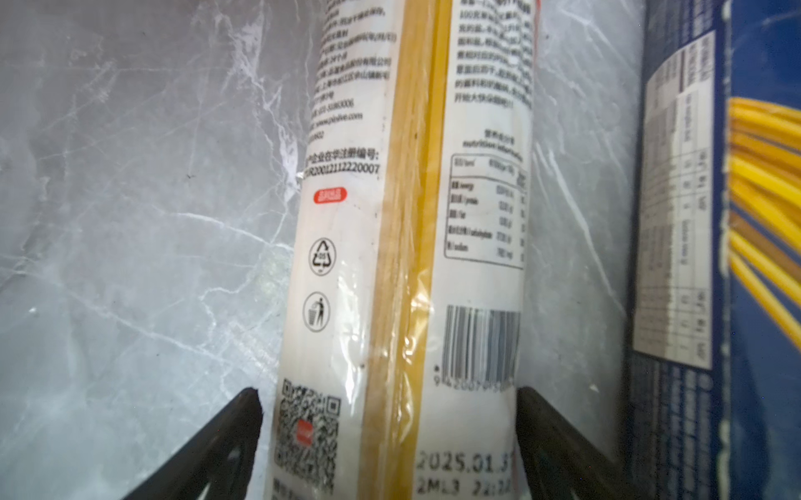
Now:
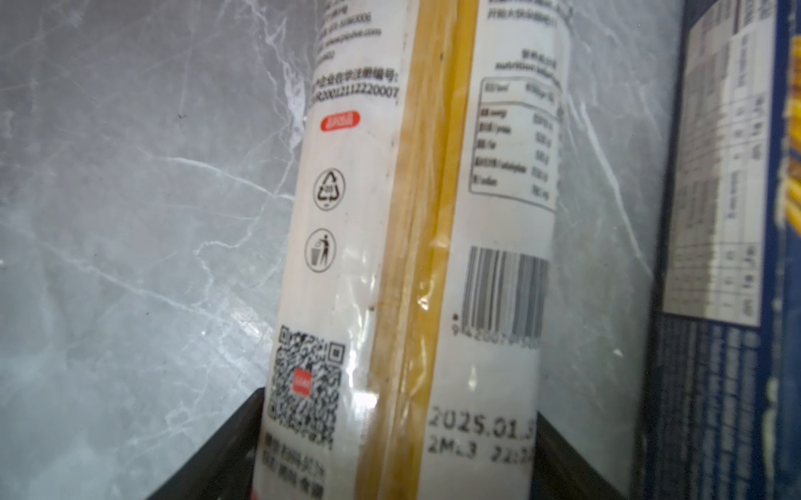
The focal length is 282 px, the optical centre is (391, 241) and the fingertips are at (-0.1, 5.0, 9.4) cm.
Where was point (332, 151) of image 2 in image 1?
[324, 221]
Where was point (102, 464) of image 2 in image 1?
[114, 495]
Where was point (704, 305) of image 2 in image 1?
[664, 346]
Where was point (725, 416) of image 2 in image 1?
[686, 456]
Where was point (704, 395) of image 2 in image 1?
[668, 435]
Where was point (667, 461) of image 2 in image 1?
[639, 497]
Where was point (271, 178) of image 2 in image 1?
[268, 229]
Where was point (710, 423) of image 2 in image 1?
[674, 463]
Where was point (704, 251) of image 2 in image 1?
[663, 293]
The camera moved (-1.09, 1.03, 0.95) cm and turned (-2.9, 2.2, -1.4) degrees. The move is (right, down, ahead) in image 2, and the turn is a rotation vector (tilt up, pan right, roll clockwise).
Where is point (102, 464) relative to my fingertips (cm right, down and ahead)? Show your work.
Match in image 1: (114, 495)
Lens distortion: small, but non-square pixels can throw off triangulation
Depth by eye ≈ 9.8 cm
Right of the camera ≈ -10.0 cm
Down from the camera ≈ 7.3 cm
From the fingertips = (right, down, depth) - fingertips = (-10.0, 7.3, 9.8) - (-0.1, 5.0, 9.4) = (-9.9, 2.3, 0.4) cm
Is that point where the fingertips would close? no
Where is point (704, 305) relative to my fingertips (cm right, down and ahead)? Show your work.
Match in image 1: (664, 346)
Lens distortion: small
Without the rotation = (664, 346) rotated by (2.9, -2.2, 1.4) degrees = (637, 333)
Parallax in x = 637 - 704 = -67 px
Pixels from centre = 637 - 391 = 246 px
Depth = (focal length * move right - pixels from centre * move ahead) / parallax = (282 * (-1.09) - 246 * 0.95) / (-67) = (-307.38 - 233.7) / (-67) = -541.08 / (-67) = 8.1 cm
Right of the camera = (x - centre x) * depth / focal length = (704 - 391) * 8.1 / 282 = 9.0 cm
Down from the camera = (y - centre y) * depth / focal length = (305 - 241) * 8.1 / 282 = 1.8 cm
From the fingertips = (right, down, depth) - fingertips = (9.0, 1.8, 8.1) - (-0.1, 5.0, 9.4) = (9.1, -3.2, -1.3) cm
Is that point where the fingertips would close? no
